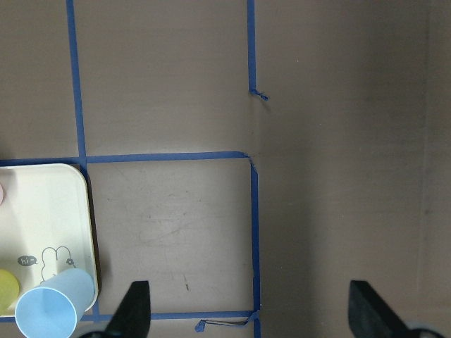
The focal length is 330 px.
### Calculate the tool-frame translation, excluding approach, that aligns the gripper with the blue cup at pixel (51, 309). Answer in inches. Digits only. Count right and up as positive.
(-10.2, -6.6)

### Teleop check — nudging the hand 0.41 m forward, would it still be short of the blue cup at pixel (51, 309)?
no

